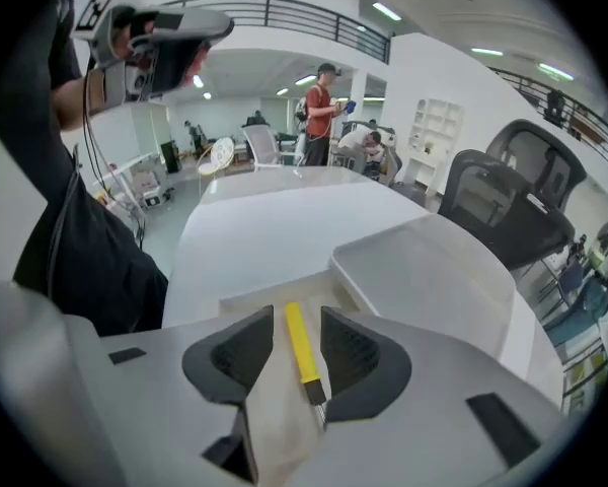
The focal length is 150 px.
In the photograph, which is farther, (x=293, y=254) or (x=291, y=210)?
(x=291, y=210)

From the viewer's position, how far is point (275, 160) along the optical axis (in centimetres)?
141.2

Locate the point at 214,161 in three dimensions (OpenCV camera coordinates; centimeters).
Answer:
(-104.3, -94.0, 146.7)

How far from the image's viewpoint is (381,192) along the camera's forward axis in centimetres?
49.9

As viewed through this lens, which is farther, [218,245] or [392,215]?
[392,215]

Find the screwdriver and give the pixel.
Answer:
(300, 351)

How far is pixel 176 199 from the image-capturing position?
6.368 feet

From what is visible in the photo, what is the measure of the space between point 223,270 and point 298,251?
0.124m

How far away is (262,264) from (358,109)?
4176 mm

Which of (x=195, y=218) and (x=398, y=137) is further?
(x=398, y=137)

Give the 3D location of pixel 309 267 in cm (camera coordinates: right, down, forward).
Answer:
(0.9, 3.7, 23.2)

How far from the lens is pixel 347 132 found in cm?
266.7

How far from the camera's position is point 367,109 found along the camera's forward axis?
398.3cm

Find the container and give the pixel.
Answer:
(254, 300)

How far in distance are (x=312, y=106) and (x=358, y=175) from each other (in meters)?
1.257

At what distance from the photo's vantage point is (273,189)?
0.455 meters

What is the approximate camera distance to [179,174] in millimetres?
2894

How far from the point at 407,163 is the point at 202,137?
5334 millimetres

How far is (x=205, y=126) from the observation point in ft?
10.697
